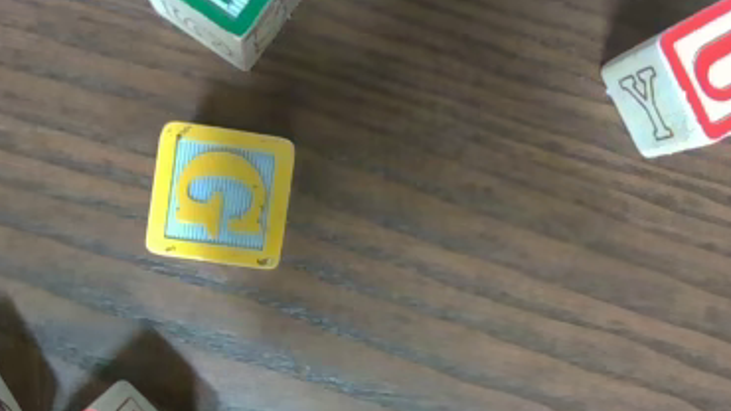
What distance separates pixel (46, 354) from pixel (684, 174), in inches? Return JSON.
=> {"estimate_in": 7.4}
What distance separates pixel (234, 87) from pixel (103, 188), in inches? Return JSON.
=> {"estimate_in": 1.7}
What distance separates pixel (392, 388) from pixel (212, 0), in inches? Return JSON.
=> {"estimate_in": 4.3}
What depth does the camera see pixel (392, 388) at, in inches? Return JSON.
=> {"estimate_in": 7.0}
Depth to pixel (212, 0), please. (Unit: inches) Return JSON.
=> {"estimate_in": 5.8}
